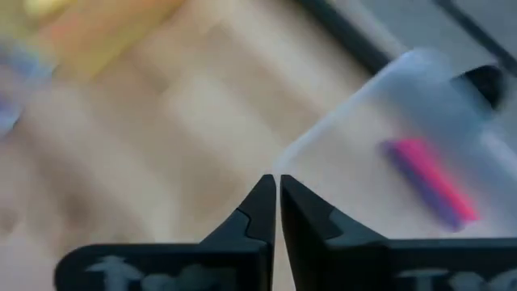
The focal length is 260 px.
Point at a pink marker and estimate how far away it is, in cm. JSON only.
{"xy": [412, 148], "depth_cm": 21.1}
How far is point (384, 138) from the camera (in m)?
0.21
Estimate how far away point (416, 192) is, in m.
0.21
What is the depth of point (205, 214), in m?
0.20
